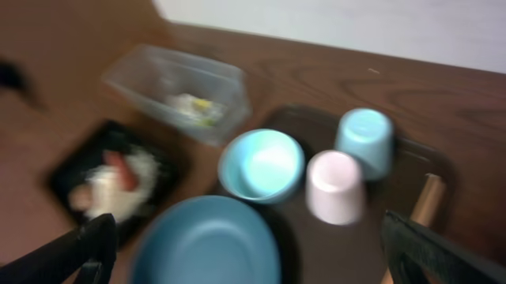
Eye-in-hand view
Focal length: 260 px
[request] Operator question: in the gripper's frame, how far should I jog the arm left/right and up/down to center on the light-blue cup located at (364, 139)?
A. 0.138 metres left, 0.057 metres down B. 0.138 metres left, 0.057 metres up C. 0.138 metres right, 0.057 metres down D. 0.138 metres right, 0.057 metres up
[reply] C.
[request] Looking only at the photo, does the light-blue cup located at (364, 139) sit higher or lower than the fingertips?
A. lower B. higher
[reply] B.
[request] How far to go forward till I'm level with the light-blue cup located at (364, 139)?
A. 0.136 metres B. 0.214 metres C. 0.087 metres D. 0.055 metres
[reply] B.
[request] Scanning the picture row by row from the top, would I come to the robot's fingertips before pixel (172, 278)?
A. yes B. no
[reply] A.
